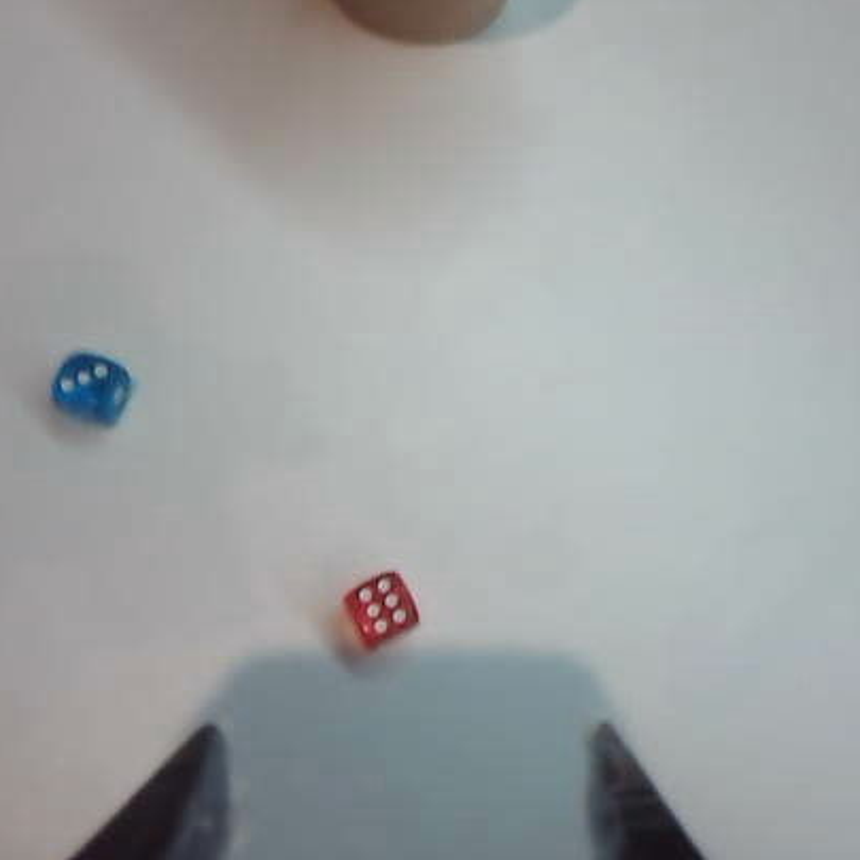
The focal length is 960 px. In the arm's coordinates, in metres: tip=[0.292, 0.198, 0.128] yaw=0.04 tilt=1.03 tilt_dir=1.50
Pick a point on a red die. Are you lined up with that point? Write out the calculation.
Red die: pixel (376, 610)
Where the gripper would land if it went straight down: (363, 779)
Gap right in the image ~ 0.000 m
Gap up in the image ~ 0.029 m
Image right, in the arm's axes = (cos(yaw), sin(yaw)) = (cos(0.04), sin(0.04)) = (0.999, 0.040)
Image up, in the arm's axes = (-sin(yaw), cos(yaw)) = (-0.040, 0.999)
Move = gap right * image right + gap up * image up = 0.000 * (0.999, 0.040) + 0.029 * (-0.040, 0.999) = (-0.001, 0.029) m
New position = tip + move = (0.292, 0.198) + (-0.001, 0.029) = (0.291, 0.227) m
Distance to move = sqrt((-0.001)**2 + 0.029**2) = 0.029 m
Lined up (within 0.02 m)? 0.029 >= 0.02, so no
